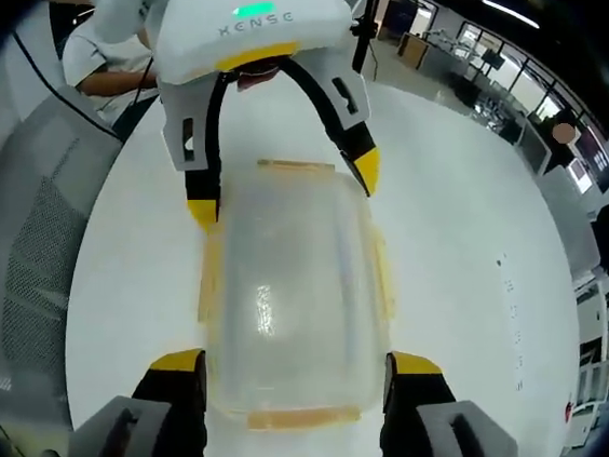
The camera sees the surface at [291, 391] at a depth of 13.6 cm.
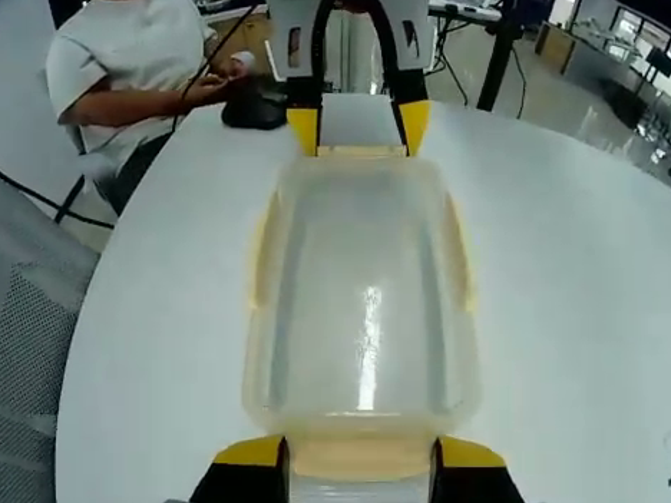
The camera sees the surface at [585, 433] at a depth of 13.2 cm.
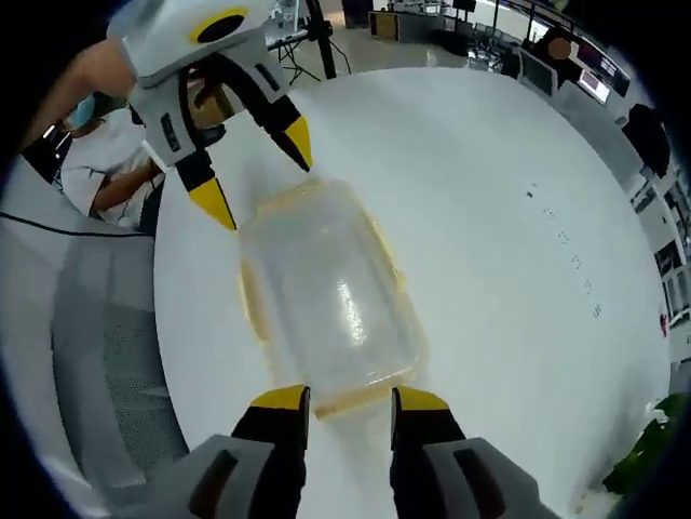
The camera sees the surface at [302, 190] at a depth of 27.5 cm.
